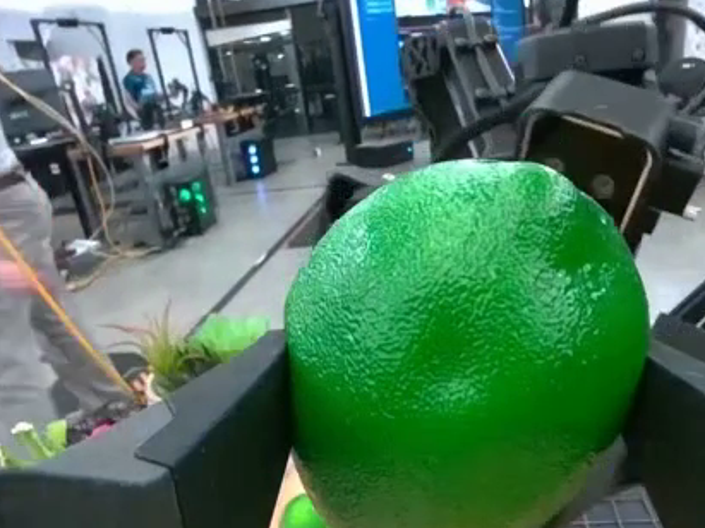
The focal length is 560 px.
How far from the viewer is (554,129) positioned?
0.191 metres

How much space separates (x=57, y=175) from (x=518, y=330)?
5080 millimetres

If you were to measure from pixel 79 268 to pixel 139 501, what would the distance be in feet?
15.975

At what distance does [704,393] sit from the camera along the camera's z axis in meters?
0.073

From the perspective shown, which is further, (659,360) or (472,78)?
(472,78)

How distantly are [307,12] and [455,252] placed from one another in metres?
6.272

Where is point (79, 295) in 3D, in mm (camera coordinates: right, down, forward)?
(-1851, 218, 3947)

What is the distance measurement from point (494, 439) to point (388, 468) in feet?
0.054

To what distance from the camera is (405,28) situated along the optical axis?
1.309 metres

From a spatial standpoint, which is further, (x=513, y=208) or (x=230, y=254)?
(x=230, y=254)

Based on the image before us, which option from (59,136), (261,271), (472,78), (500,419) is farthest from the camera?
(59,136)

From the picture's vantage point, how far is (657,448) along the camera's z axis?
83 mm

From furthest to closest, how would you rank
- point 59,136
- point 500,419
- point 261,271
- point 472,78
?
1. point 59,136
2. point 261,271
3. point 472,78
4. point 500,419

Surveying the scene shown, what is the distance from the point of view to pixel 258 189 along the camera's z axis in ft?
19.910

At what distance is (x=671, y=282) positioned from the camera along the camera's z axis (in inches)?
111.44

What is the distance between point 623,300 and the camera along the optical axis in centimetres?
8.2

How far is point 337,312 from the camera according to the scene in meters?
0.088

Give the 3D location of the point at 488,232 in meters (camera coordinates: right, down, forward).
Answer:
(0.020, -0.005, 0.082)

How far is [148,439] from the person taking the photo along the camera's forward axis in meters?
0.067

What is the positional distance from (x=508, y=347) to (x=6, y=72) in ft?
16.708

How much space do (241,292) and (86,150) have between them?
6.336 ft

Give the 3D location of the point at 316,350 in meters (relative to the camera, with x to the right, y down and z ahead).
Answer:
(-0.005, 0.014, 0.089)

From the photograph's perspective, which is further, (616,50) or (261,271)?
(261,271)
